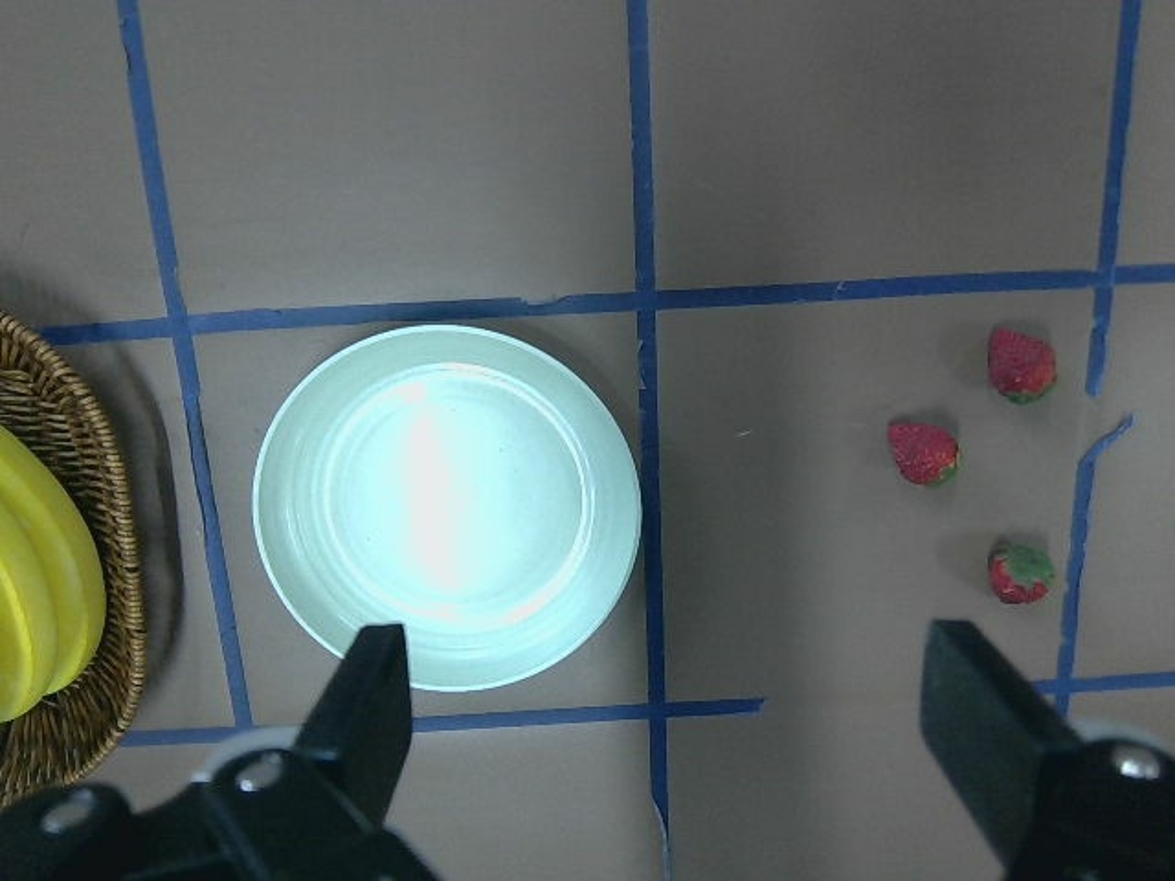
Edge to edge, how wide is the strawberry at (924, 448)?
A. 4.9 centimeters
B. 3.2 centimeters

B

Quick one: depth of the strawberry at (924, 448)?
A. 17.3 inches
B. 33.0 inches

A

